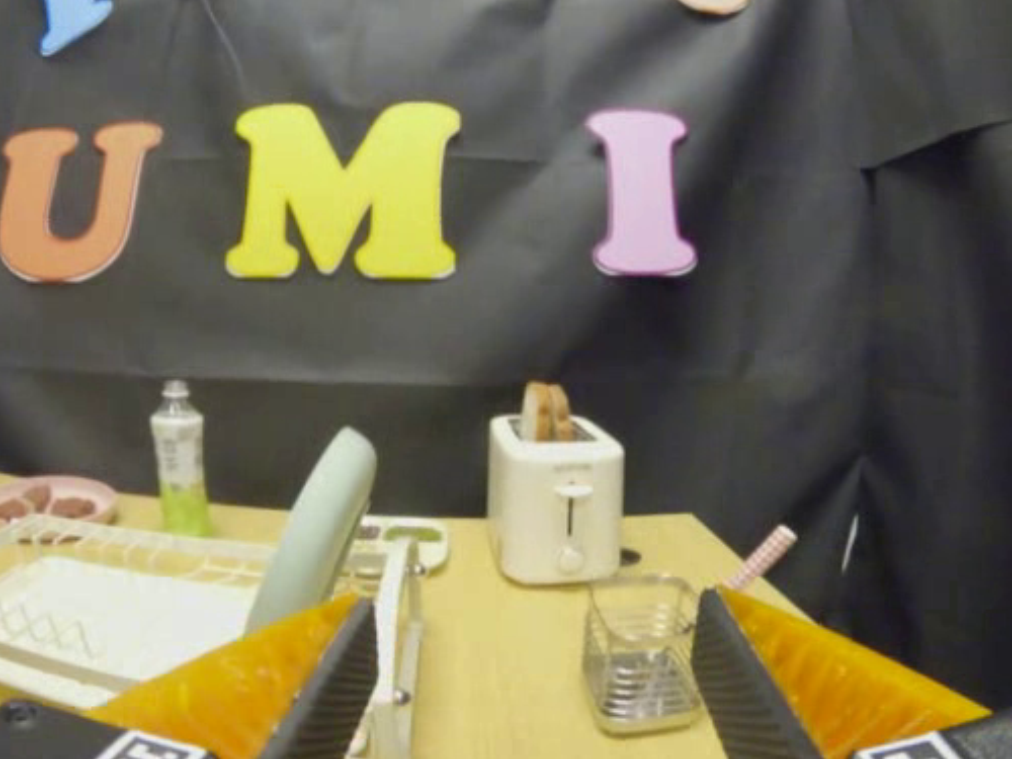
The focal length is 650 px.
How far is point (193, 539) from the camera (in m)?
0.527
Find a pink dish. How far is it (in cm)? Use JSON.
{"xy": [43, 498], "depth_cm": 65.3}
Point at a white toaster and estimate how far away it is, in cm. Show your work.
Position in the image: (555, 496)
Endpoints: (489, 494), (624, 497)
Size in the image = √((624 - 489)² + (497 - 494)²) = 135 px
Real size ≈ 13.9 cm
Depth = focal length × real size / size in the image = 650 × 13.9 / 135 = 66.9 cm
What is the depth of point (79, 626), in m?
0.398
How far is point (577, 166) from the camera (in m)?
0.995
